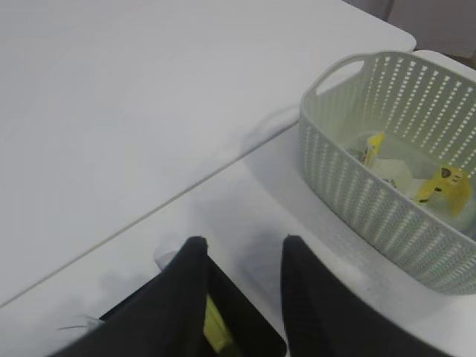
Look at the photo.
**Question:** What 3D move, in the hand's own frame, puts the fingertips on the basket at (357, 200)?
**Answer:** 9.2 centimetres right, 5.8 centimetres down, 16.5 centimetres forward

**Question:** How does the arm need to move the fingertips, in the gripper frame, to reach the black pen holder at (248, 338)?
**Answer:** 0.3 centimetres right, 9.1 centimetres down, 5.7 centimetres forward

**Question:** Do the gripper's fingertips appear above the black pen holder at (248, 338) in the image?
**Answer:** yes

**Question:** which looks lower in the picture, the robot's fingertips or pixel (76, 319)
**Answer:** pixel (76, 319)

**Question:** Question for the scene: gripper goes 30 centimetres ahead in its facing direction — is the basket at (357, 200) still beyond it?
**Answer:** no

